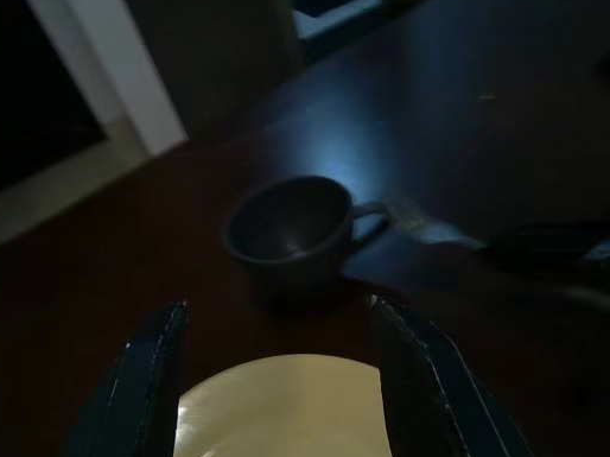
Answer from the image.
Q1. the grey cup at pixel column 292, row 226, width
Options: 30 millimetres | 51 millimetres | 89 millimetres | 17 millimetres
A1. 89 millimetres

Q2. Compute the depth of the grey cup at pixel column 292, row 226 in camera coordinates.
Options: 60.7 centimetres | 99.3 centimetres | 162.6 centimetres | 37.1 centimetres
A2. 37.1 centimetres

